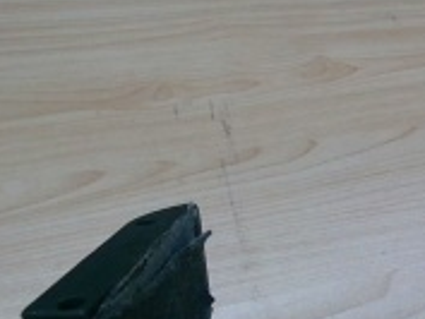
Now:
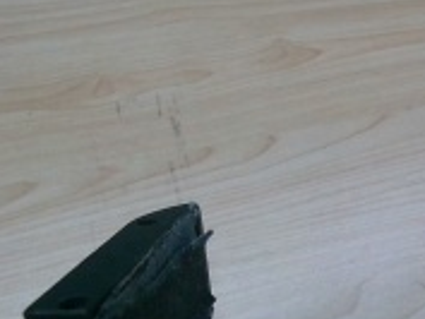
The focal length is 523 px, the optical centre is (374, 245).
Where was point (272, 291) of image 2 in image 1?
[311, 275]
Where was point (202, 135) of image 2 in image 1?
[250, 137]
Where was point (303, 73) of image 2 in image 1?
[341, 86]
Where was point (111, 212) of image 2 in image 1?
[169, 200]
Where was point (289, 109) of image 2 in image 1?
[328, 117]
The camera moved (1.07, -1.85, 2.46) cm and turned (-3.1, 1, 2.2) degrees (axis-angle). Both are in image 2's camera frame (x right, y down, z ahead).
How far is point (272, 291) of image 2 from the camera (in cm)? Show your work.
Same point in image 1: (311, 275)
Lens distortion: small
With the camera's turn undone = (311, 275) rotated by (3.1, -1, -2.2) degrees = (302, 249)
Shift in y = 249 - 291 = -42 px
Pixels from centre = 249 - 245 = 4 px
Depth = (focal length * move down - pixels from centre * move ahead) / shift = (523 * (-1.85) - 4 * 2.46) / (-42) = (-967.55 - 9.84) / (-42) = -977.39 / (-42) = 23.3 cm
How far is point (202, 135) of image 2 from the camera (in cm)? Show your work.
Same point in image 1: (250, 137)
Lens distortion: small
With the camera's turn undone = (250, 137) rotated by (3.1, -1, -2.2) degrees = (234, 112)
Shift in x = 234 - 202 = 32 px
Pixels from centre = 234 - 374 = -140 px
Depth = (focal length * move right - pixels from centre * move ahead) / shift = (523 * 1.07 - (-140) * 2.46) / 32 = (559.61 - (-344.4)) / 32 = 904.01 / 32 = 28.3 cm
